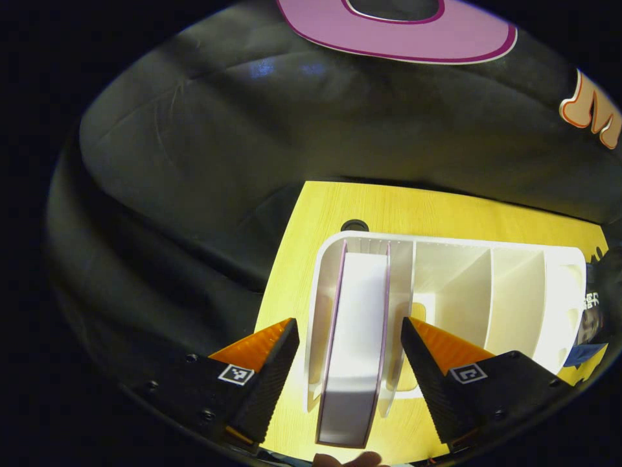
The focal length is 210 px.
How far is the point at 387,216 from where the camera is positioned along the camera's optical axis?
386 millimetres

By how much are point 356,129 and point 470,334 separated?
0.346 m

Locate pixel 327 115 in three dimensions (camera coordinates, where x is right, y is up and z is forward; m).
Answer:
(0.015, 0.196, 0.258)

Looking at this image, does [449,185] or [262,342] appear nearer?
[262,342]

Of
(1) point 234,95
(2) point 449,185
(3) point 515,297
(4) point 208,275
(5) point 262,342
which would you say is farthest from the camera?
(4) point 208,275

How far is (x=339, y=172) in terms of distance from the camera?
0.389m

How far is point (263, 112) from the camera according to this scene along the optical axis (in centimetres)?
26.8

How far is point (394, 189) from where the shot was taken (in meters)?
0.409

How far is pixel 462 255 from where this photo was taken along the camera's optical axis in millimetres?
169

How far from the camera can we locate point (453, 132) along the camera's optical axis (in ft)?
0.711

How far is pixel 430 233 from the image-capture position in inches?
13.82

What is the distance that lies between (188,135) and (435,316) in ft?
1.767

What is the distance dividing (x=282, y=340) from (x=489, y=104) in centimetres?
36.5

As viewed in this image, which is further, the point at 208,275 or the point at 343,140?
the point at 208,275

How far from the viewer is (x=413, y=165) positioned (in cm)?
31.9

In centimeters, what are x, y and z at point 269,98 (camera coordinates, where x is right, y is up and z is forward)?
(-7.2, 22.2, 24.0)

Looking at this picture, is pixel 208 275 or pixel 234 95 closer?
pixel 234 95

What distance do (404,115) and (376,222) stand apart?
231 mm

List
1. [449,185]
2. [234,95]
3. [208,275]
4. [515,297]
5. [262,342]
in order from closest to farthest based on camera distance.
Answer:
[262,342] < [515,297] < [234,95] < [449,185] < [208,275]

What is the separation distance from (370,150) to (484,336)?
0.339 m

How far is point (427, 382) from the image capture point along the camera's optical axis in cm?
6.6

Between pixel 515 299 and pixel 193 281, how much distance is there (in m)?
0.709

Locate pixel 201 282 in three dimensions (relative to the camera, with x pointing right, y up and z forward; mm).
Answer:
(-328, -156, 533)
